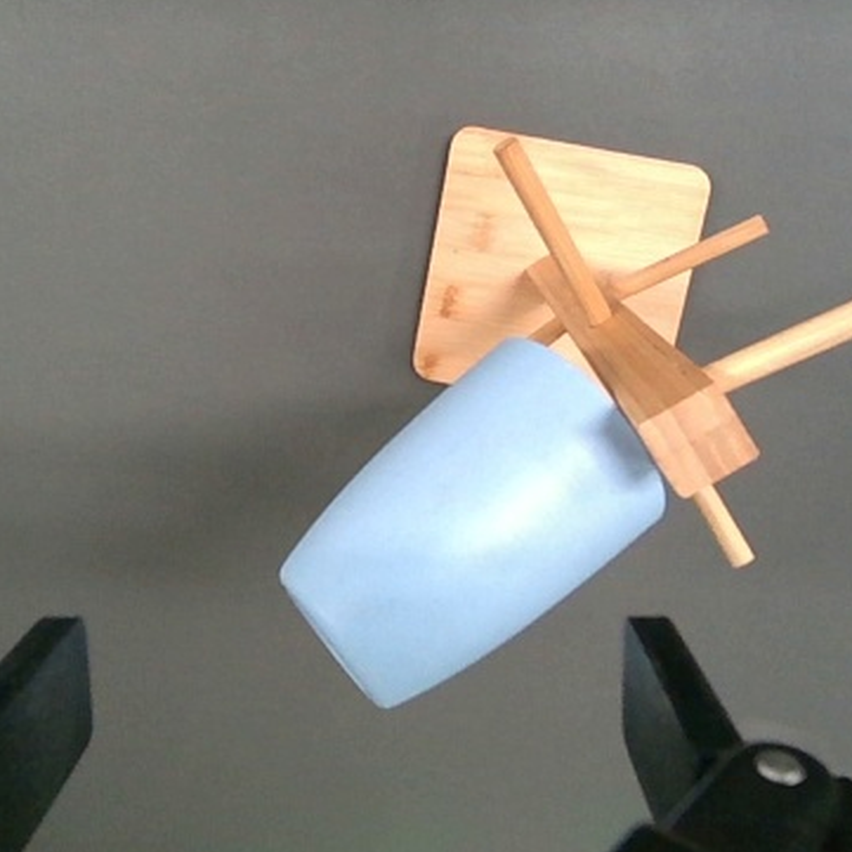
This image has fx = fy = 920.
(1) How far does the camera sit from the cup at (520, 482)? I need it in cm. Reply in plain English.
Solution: Looking through the camera, the cup at (520, 482) is about 26.6 cm away.
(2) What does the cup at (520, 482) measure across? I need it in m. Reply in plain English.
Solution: The physical width of the cup at (520, 482) comes out to 0.069 m.
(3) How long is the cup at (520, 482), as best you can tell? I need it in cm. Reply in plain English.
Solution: The physical length of the cup at (520, 482) comes to roughly 10.8 cm.
